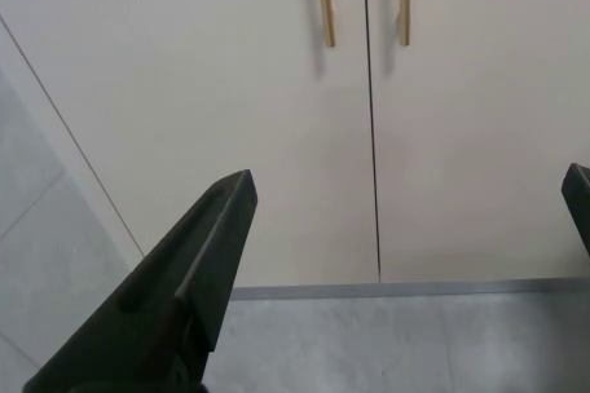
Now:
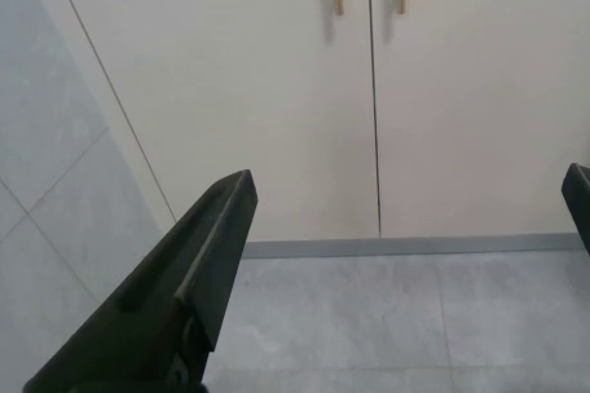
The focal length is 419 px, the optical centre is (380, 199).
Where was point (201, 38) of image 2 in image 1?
[166, 71]
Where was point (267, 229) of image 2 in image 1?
[253, 271]
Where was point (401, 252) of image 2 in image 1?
[403, 294]
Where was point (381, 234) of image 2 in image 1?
[380, 278]
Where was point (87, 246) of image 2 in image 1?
[36, 313]
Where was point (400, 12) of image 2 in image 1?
[404, 43]
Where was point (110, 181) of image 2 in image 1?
[68, 232]
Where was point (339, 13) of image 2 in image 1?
[330, 44]
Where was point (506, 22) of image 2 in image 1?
[530, 53]
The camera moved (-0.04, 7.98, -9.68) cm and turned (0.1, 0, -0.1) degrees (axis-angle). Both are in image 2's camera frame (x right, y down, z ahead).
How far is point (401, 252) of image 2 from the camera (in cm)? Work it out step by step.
In image 1: (403, 294)
Lens distortion: small
Corrected for the turn = (403, 294) rotated by (-0.1, 0, 0.1) degrees = (403, 295)
Disparity in y = 295 - 252 = 43 px
Pixels from centre = 295 - 199 = 96 px
Depth = (focal length * move down - pixels from centre * move ahead) / disparity = (419 * 7.98 - 96 * (-9.68)) / 43 = (3343.62 - (-929.28)) / 43 = 4272.9 / 43 = 99.4 cm
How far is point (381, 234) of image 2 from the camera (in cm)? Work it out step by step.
In image 1: (380, 278)
Lens distortion: small
Corrected for the turn = (380, 278) rotated by (-0.1, 0, 0.1) degrees = (380, 279)
Disparity in y = 279 - 234 = 45 px
Pixels from centre = 279 - 199 = 80 px
Depth = (focal length * move down - pixels from centre * move ahead) / disparity = (419 * 7.98 - 80 * (-9.68)) / 45 = (3343.62 - (-774.4)) / 45 = 4118.02 / 45 = 91.5 cm
